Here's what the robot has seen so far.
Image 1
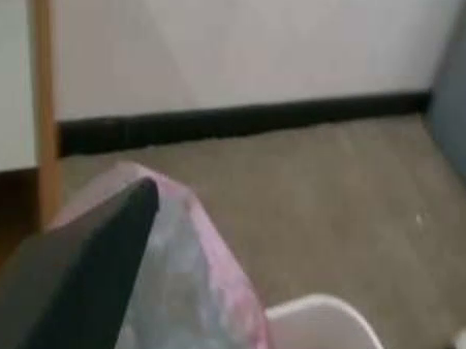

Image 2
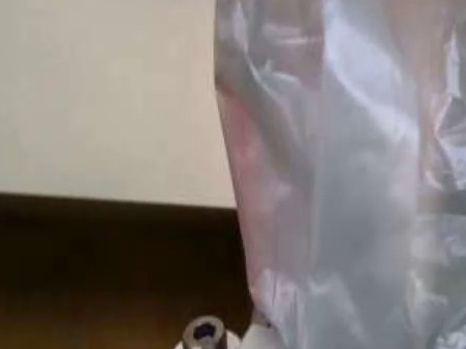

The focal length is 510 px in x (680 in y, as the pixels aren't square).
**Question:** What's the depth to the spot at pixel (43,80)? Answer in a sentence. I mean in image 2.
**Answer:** The camera sees the spot at pixel (43,80) at a depth of 27.9 centimetres.

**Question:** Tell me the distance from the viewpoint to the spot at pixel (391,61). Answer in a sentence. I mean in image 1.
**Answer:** Along the camera's viewing axis, the spot at pixel (391,61) is 103.2 centimetres out.

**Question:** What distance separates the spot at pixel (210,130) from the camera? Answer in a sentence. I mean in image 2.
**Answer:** Along the camera's viewing axis, the spot at pixel (210,130) is 29.6 centimetres out.

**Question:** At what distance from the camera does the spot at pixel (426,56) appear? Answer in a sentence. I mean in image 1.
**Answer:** The distance between the lens and the spot at pixel (426,56) is 106.8 centimetres.

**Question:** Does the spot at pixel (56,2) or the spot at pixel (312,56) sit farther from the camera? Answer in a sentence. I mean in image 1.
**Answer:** Between the spot at pixel (56,2) and the spot at pixel (312,56), the one lying at greater depth is the spot at pixel (312,56).

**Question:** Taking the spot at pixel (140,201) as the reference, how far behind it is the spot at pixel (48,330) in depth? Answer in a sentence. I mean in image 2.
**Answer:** Along the depth axis, the spot at pixel (48,330) lies beyond the spot at pixel (140,201) by 23.1 centimetres.

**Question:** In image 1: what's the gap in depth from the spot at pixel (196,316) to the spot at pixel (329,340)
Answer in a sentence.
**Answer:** Relative to the camera, the spot at pixel (329,340) is deeper than the spot at pixel (196,316) by 8.4 centimetres.

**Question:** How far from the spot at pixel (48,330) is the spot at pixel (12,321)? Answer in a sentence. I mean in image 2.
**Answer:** Taking depth into account, the spot at pixel (12,321) and the spot at pixel (48,330) are 3.8 centimetres apart.

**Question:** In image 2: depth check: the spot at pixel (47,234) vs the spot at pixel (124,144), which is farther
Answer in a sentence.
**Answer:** Of the spot at pixel (47,234) and the spot at pixel (124,144), the one with the larger depth is the spot at pixel (47,234).

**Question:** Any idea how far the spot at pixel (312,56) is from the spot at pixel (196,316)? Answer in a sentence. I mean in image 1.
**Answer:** The actual distance between the spot at pixel (312,56) and the spot at pixel (196,316) is close to 68.0 centimetres.

